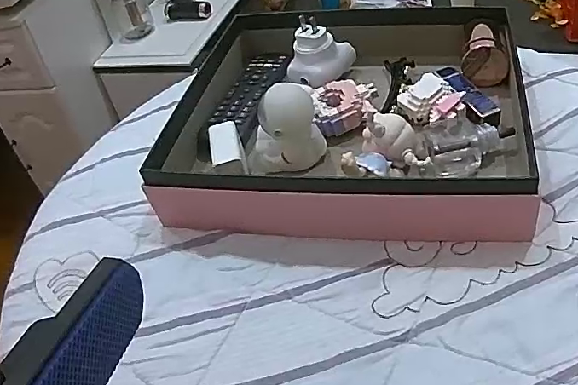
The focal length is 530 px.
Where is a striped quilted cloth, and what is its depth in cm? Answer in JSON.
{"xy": [369, 384], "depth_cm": 27.7}
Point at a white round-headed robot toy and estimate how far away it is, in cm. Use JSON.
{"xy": [288, 125], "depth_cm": 39.0}
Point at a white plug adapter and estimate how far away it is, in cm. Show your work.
Location: (316, 53)
Edge pixels: (293, 51), (353, 64)
Size in pixels = √((353 - 293)² + (64 - 51)²) = 61 px
Real size ≈ 5.9 cm
Distance = focal length × real size / size in pixels = 530 × 5.9 / 61 = 51.3 cm
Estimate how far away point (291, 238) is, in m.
0.372
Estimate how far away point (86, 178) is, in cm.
44.2
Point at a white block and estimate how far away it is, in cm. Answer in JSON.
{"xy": [226, 144], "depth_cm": 39.8}
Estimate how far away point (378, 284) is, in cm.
33.4
